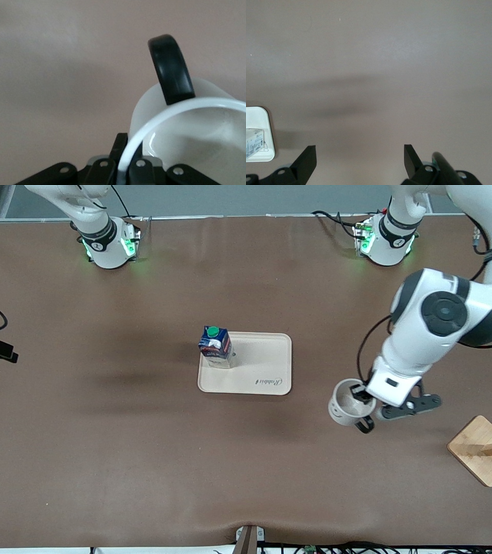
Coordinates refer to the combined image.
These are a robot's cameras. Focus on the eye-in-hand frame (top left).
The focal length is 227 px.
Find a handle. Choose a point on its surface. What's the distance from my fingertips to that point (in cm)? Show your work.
Where the fingertips would meet: at (128, 154), depth ≈ 16.4 cm
Handle: at (171, 69), depth ≈ 12.0 cm
Ahead = object depth − fingertip depth = 12.0 − 16.4 = -4.4 cm
Right of the fingertips ≈ 2.6 cm
Down from the fingertips ≈ -6.2 cm
Straight-line distance = √(ahead² + right² + down²) = √((-4.4)² + 2.6² + (-6.2)²) = 8.0 cm
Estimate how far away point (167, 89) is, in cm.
12.1
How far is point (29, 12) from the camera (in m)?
0.411
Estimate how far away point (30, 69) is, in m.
0.414
